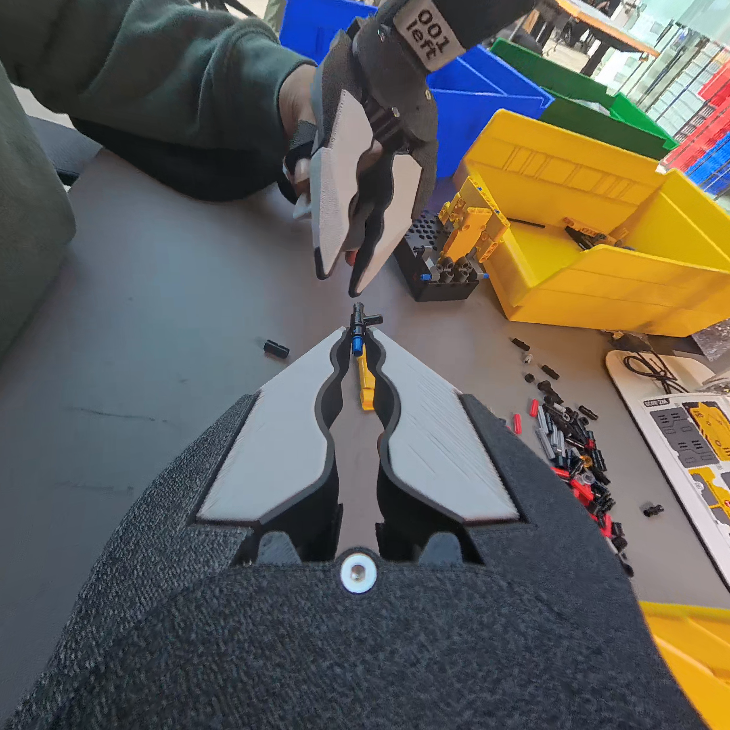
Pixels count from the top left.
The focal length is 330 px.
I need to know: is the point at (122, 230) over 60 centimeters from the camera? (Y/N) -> N
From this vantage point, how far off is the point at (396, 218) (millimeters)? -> Roughly 194 millimeters.
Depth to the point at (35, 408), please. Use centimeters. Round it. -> 17 centimeters from the camera.
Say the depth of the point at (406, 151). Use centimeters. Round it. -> Around 21 centimeters.
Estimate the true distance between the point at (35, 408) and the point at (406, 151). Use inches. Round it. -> roughly 10 inches
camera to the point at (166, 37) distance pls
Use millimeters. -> About 252 millimeters.
